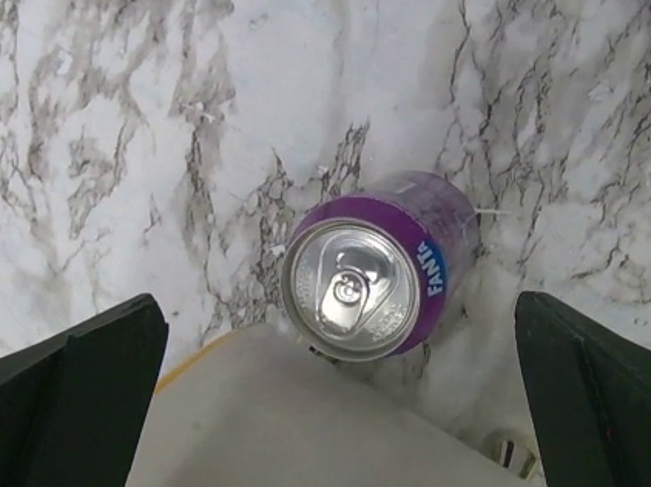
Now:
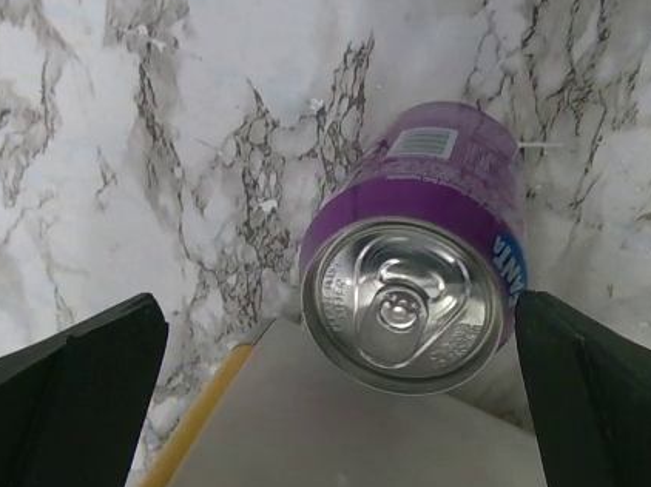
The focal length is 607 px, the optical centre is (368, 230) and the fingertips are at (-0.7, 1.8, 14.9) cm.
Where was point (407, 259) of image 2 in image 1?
[356, 251]
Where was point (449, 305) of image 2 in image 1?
[383, 288]
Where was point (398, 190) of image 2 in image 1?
[356, 203]
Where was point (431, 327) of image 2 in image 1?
[370, 304]
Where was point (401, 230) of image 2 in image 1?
[354, 229]
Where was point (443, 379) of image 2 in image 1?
[379, 350]
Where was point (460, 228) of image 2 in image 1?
[394, 231]
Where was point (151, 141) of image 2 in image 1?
[193, 191]
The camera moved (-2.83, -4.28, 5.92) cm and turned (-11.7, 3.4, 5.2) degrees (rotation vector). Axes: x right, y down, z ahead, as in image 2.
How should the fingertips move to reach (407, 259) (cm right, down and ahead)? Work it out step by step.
Match in image 1: (356, 251)
Lens distortion: small
With the camera's turn undone = (356, 251) rotated by (11.7, -3.4, -5.2) degrees = (316, 129)
Shift in y = 129 - 259 = -130 px
Pixels from centre = 129 - 230 = -101 px
Depth = (focal length * move down - pixels from centre * move ahead) / shift = (607 * (-4.28) - (-101) * 5.92) / (-130) = (-2597.96 - (-597.92)) / (-130) = -2000.04 / (-130) = 15.4 cm
Right of the camera = (x - centre x) * depth / focal length = (407 - 368) * 15.4 / 607 = 1.0 cm
Down from the camera = (y - centre y) * depth / focal length = (259 - 230) * 15.4 / 607 = 0.7 cm
From the fingertips = (right, down, depth) - fingertips = (1.0, 0.7, 15.4) - (-0.7, 1.8, 14.9) = (1.7, -1.1, 0.5) cm
Between the fingers? maybe
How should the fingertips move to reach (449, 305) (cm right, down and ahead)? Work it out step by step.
Match in image 1: (383, 288)
Lens distortion: small
With the camera's turn undone = (383, 288) rotated by (11.7, -3.4, -5.2) degrees = (346, 164)
Shift in y = 164 - 305 = -141 px
Pixels from centre = 164 - 230 = -66 px
Depth = (focal length * move down - pixels from centre * move ahead) / shift = (607 * (-4.28) - (-66) * 5.92) / (-141) = (-2597.96 - (-390.72)) / (-141) = -2207.24 / (-141) = 15.7 cm
Right of the camera = (x - centre x) * depth / focal length = (449 - 368) * 15.7 / 607 = 2.1 cm
Down from the camera = (y - centre y) * depth / focal length = (305 - 230) * 15.7 / 607 = 1.9 cm
From the fingertips = (right, down, depth) - fingertips = (2.1, 1.9, 15.7) - (-0.7, 1.8, 14.9) = (2.8, 0.1, 0.8) cm
Between the fingers? maybe
